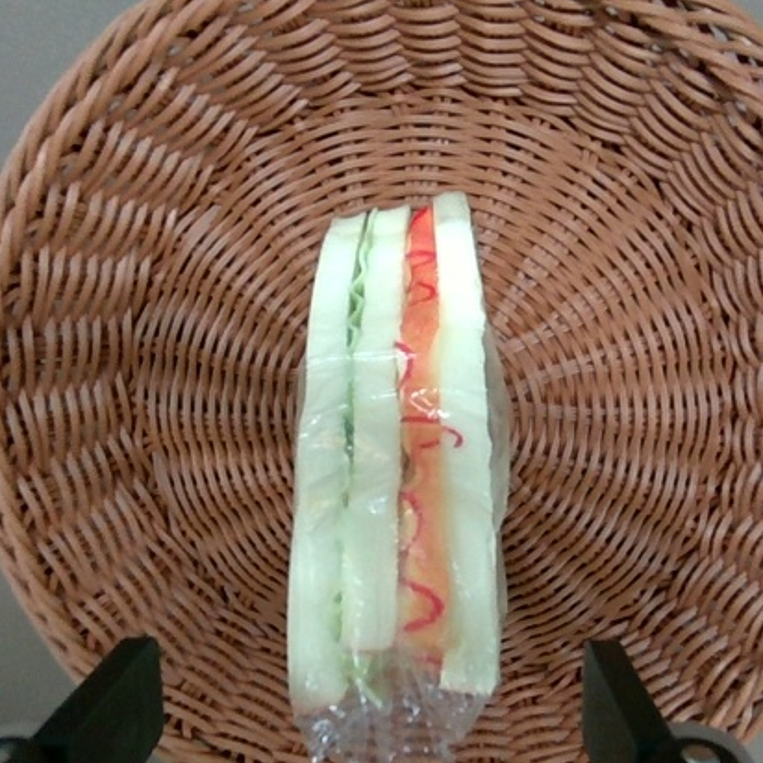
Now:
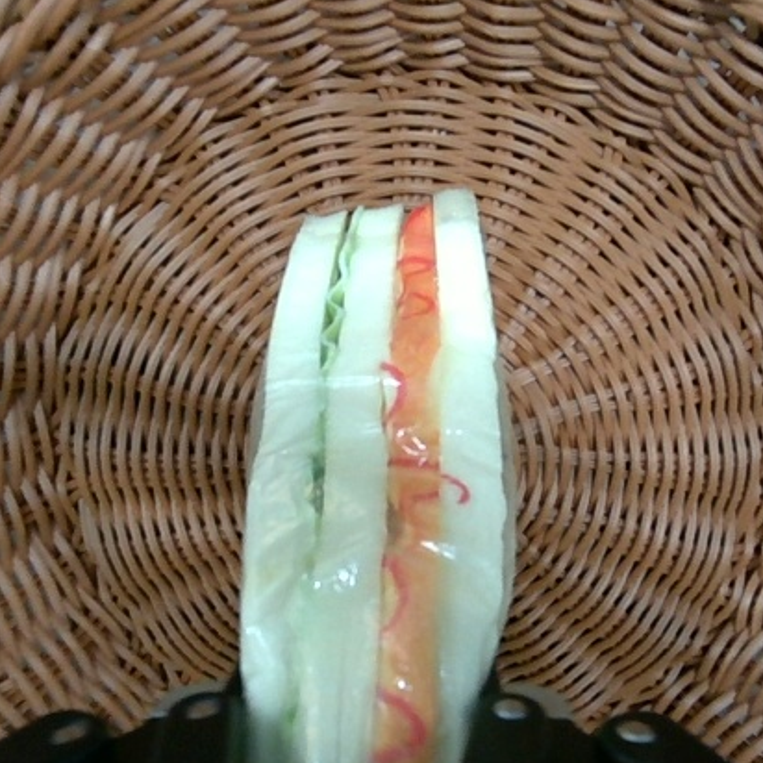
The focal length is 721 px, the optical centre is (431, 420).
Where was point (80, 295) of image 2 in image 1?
[150, 283]
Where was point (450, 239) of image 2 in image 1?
[447, 236]
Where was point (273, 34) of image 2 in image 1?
[303, 66]
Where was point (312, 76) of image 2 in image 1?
[336, 97]
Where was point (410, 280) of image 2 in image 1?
[416, 271]
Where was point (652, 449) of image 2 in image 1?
[625, 404]
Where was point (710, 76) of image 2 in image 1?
[664, 94]
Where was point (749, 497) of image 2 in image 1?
[710, 444]
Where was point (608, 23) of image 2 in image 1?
[579, 51]
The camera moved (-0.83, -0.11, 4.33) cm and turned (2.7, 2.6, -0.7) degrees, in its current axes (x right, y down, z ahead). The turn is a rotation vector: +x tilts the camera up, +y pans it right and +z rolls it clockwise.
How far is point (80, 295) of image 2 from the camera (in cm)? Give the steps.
Same point in image 1: (150, 283)
Lens distortion: small
Without the rotation = (150, 283) rotated by (-2.7, -2.6, 0.7) degrees = (116, 312)
Disparity in x = 116 − 80 = 36 px
Pixels from centre = 116 − 431 = -315 px
Depth = (focal length × move right − pixels from centre × move ahead) ÷ disparity = (721 × (-0.83) − (-315) × 4.33) ÷ 36 = (-598.43 − (-1363.95)) ÷ 36 = 765.52 ÷ 36 = 21.3 cm
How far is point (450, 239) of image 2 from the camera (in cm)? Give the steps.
Same point in image 1: (447, 236)
Lens distortion: small
Without the rotation = (447, 236) rotated by (-2.7, -2.6, 0.7) degrees = (416, 272)
Disparity in x = 416 − 450 = -34 px
Pixels from centre = 416 − 431 = -15 px
Depth = (focal length × move right − pixels from centre × move ahead) ÷ disparity = (721 × (-0.83) − (-15) × 4.33) ÷ (-34) = (-598.43 − (-64.95)) ÷ (-34) = -533.48 ÷ (-34) = 15.7 cm
